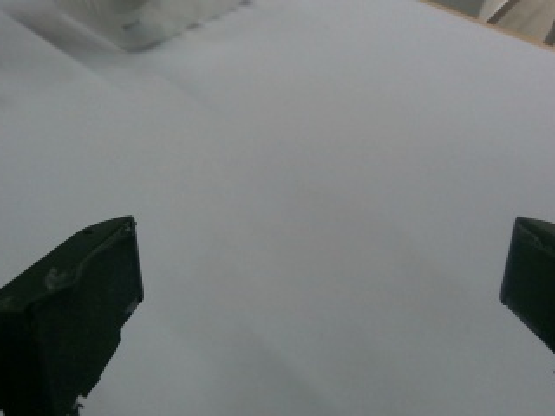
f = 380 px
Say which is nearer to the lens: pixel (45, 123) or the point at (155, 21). pixel (45, 123)
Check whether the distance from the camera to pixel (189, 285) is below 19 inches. yes
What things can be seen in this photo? Two dark gripper fingers, a pale tabletop or sheet, and part of a whitish object at the top left.
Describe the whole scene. The camera looks down past two dark gripper fingers at a plain, pale surface. The space between the fingers is empty. A blurry whitish object is partly cut off at the top left, and the edge of the surface shows at the top right.
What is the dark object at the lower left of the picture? A black gripper finger
